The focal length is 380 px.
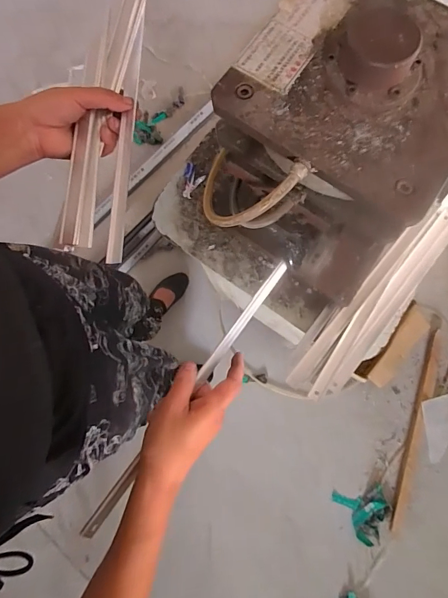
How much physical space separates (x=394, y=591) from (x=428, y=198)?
4.852 ft

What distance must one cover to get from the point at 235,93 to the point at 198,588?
157.6 cm

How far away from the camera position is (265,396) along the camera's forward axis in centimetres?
157.2

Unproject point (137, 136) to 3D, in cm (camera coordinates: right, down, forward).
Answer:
(-36.5, -69.0, 153.5)

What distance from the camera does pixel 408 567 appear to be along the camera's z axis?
1.360 meters

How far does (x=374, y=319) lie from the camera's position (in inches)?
21.87

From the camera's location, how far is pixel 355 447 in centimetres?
141.1

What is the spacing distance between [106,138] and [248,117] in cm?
17.8

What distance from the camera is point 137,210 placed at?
147.4cm

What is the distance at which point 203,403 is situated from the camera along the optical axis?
1.365ft

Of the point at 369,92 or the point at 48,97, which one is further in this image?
the point at 48,97

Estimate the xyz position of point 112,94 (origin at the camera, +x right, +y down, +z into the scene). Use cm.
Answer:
(-12.4, -22.9, 40.0)

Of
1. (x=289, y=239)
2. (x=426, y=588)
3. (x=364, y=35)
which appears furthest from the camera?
(x=426, y=588)

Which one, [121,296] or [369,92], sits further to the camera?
[121,296]

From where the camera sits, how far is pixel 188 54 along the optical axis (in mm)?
1684

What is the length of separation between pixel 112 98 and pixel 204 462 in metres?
1.422

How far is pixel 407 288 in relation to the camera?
55.5 cm

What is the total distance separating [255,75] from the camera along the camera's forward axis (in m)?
0.335

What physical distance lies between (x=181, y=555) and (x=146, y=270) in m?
0.991

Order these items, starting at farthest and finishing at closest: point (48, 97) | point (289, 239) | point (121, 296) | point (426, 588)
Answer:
point (426, 588), point (121, 296), point (289, 239), point (48, 97)

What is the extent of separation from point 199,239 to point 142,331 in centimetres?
60.6

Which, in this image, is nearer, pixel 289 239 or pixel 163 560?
pixel 289 239

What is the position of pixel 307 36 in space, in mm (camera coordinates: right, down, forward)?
(81, -257, 335)
